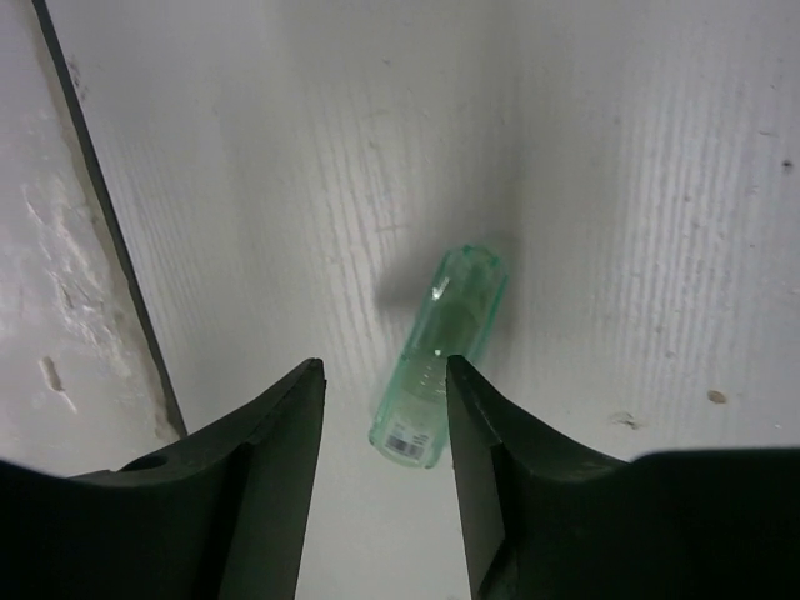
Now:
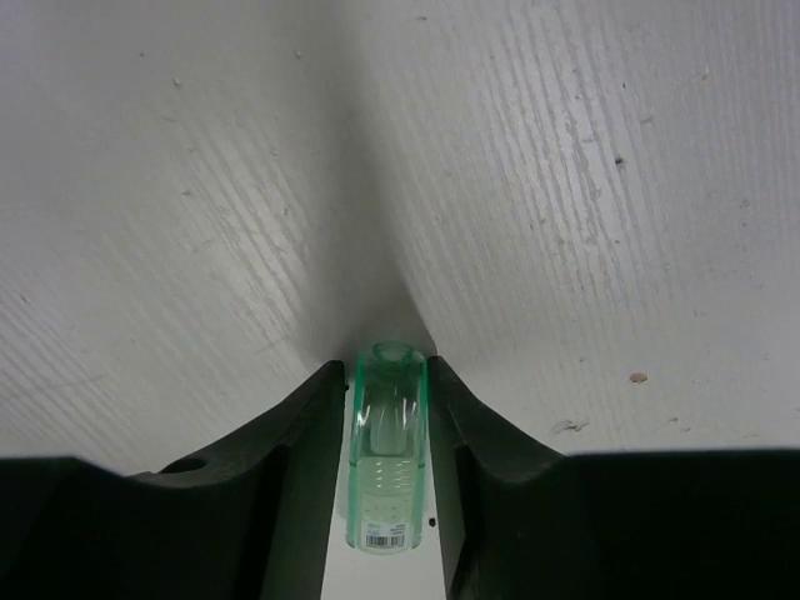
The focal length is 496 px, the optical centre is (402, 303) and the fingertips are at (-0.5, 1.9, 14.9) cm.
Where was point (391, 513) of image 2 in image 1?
[421, 419]
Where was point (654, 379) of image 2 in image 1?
[733, 405]
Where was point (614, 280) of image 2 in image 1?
[733, 284]
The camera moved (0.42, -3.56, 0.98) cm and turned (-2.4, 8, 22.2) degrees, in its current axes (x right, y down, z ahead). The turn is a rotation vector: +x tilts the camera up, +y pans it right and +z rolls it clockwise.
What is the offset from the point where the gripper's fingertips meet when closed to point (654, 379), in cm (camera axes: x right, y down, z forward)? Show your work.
Match in image 1: (733, 405)
Lens distortion: small
Corrected for the turn = (733, 405) rotated by (2.4, -8, -22.2) degrees = (650, 268)
Disparity in y = 268 - 379 = -111 px
Pixels from centre = 268 - 303 = -35 px
Depth = (focal length · move down - pixels from centre · move ahead) / disparity = (496 · (-3.56) - (-35) · 0.98) / (-111) = (-1765.76 - (-34.3)) / (-111) = -1731.46 / (-111) = 15.6 cm
Right of the camera = (x - centre x) · depth / focal length = (654 - 402) · 15.6 / 496 = 7.9 cm
Down from the camera = (y - centre y) · depth / focal length = (379 - 303) · 15.6 / 496 = 2.4 cm
From the fingertips = (right, down, depth) - fingertips = (7.9, 2.4, 15.6) - (-0.5, 1.9, 14.9) = (8.4, 0.5, 0.7) cm
Between the fingers? no
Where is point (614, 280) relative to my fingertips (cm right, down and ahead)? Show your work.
Match in image 1: (733, 284)
Lens distortion: small
Corrected for the turn = (733, 284) rotated by (2.4, -8, -22.2) degrees = (612, 163)
Disparity in y = 163 - 280 = -117 px
Pixels from centre = 163 - 303 = -140 px
Depth = (focal length · move down - pixels from centre · move ahead) / disparity = (496 · (-3.56) - (-140) · 0.98) / (-117) = (-1765.76 - (-137.2)) / (-117) = -1628.56 / (-117) = 13.9 cm
Right of the camera = (x - centre x) · depth / focal length = (614 - 402) · 13.9 / 496 = 5.9 cm
Down from the camera = (y - centre y) · depth / focal length = (280 - 303) · 13.9 / 496 = -0.6 cm
From the fingertips = (right, down, depth) - fingertips = (5.9, -0.6, 13.9) - (-0.5, 1.9, 14.9) = (6.4, -2.5, -1.0) cm
Between the fingers? no
